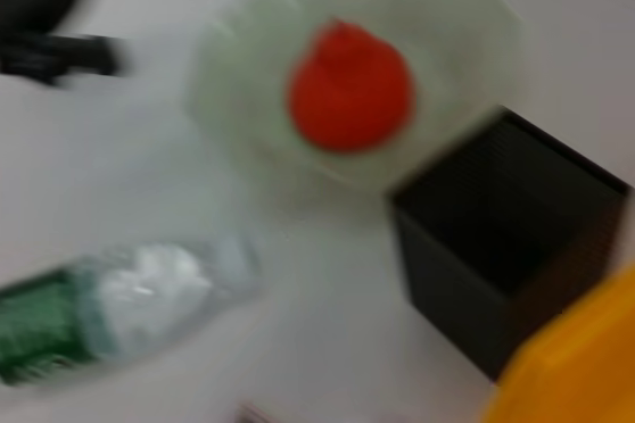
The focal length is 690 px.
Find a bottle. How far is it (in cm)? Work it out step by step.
Location: (117, 304)
Edge pixels: (83, 258), (111, 361)
Size in pixels = sqrt((111 - 83)^2 + (361 - 258)^2) = 107 px
True size: about 6.4 cm
Depth = focal length * true size / size in pixels = 690 * 6.4 / 107 = 41.3 cm
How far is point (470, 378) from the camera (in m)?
0.355
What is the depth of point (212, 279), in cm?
43.5
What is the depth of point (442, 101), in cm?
48.1
